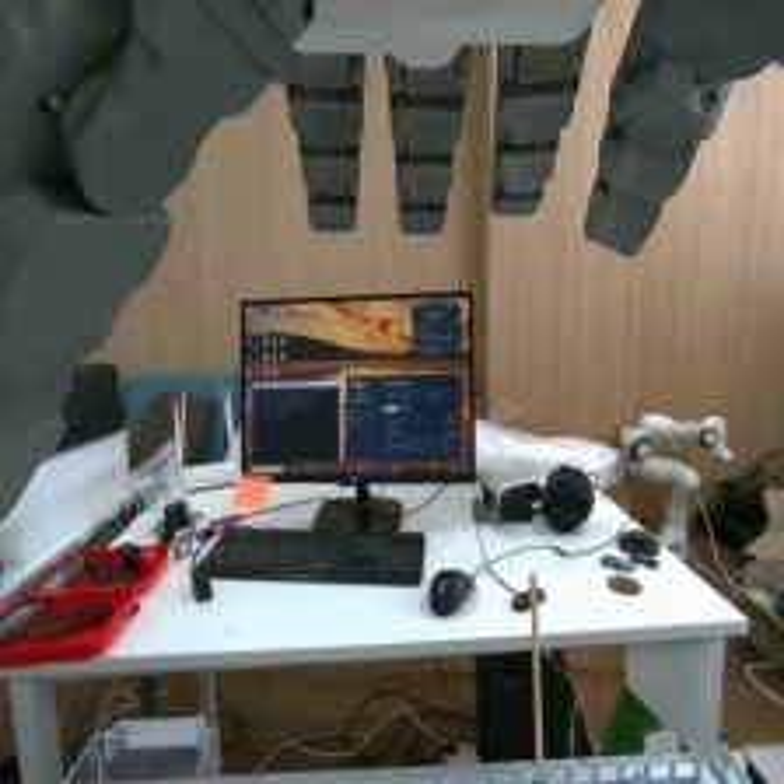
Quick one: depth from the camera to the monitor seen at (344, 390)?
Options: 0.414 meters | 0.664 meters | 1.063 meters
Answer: 1.063 meters
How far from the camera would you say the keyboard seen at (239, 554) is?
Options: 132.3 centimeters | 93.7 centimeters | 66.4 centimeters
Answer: 93.7 centimeters
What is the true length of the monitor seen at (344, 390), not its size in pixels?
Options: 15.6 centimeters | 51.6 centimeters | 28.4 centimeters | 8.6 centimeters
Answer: 51.6 centimeters
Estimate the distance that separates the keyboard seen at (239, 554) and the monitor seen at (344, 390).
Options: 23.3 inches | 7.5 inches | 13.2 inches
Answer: 13.2 inches
